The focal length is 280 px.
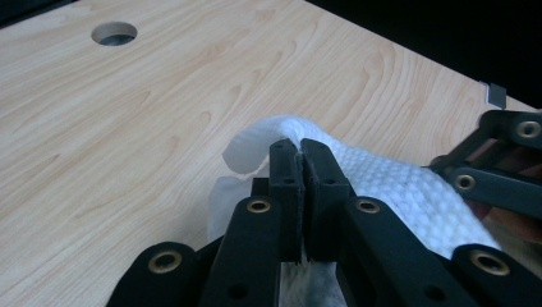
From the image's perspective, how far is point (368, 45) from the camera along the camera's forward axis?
0.381 meters

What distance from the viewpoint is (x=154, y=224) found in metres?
0.204

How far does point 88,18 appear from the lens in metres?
0.334

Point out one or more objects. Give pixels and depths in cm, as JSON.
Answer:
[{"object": "wooden table", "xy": [128, 147], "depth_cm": 23.9}]

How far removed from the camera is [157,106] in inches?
10.59

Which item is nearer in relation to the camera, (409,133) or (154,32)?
(409,133)

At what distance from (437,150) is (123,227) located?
0.297 metres

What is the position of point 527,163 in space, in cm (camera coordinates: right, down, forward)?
(12.5, 0.5, 13.3)

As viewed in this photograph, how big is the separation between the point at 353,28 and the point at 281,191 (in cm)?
39.3

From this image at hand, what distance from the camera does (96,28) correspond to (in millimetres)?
325

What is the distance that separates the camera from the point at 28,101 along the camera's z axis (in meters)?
0.253

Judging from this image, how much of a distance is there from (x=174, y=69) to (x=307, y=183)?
26.2cm

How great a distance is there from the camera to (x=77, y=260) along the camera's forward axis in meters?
0.184

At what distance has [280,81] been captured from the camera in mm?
314

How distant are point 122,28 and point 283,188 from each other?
35.6 centimetres

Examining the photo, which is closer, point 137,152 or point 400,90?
point 137,152

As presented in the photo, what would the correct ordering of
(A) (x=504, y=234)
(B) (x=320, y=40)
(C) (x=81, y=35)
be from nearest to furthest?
(A) (x=504, y=234) < (C) (x=81, y=35) < (B) (x=320, y=40)

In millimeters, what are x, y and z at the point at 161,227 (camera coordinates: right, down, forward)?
(-80, 55, 204)
